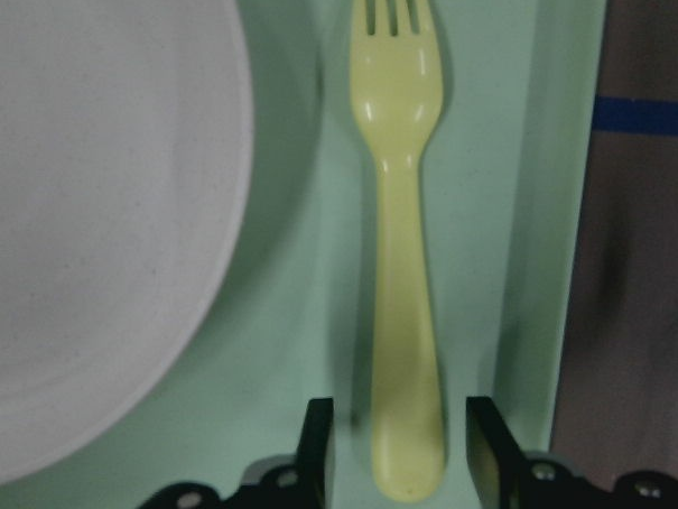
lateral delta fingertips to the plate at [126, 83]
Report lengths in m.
It's 0.080 m left.
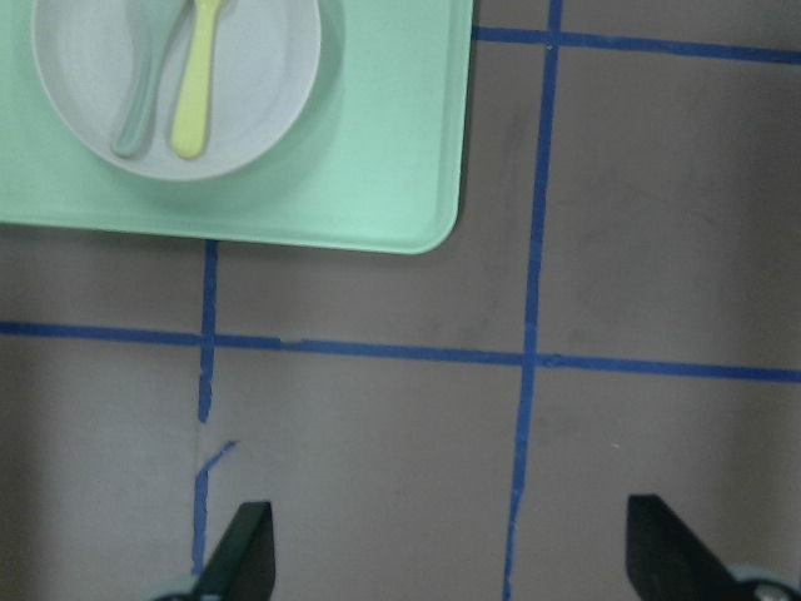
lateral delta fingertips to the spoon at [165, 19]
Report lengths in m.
It's 0.182 m left.
